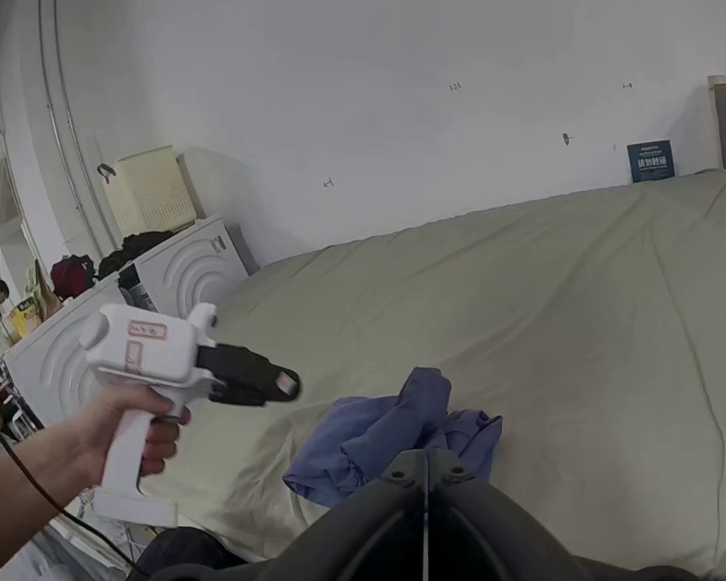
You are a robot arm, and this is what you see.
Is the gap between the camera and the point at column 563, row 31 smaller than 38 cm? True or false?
false

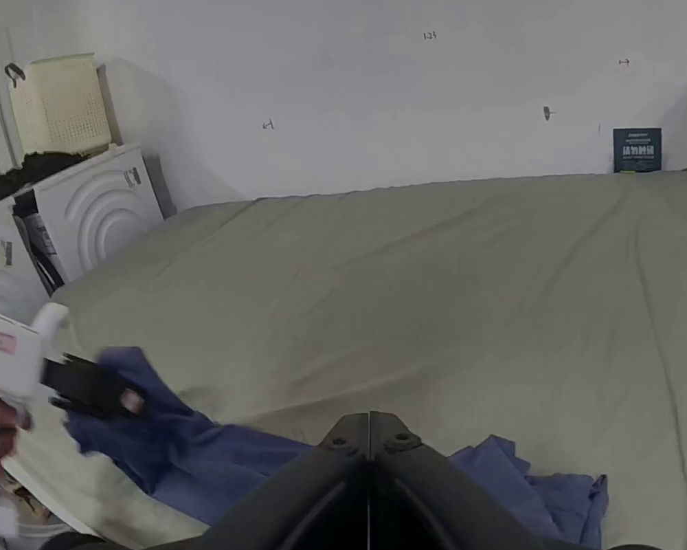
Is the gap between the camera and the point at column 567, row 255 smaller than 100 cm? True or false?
true

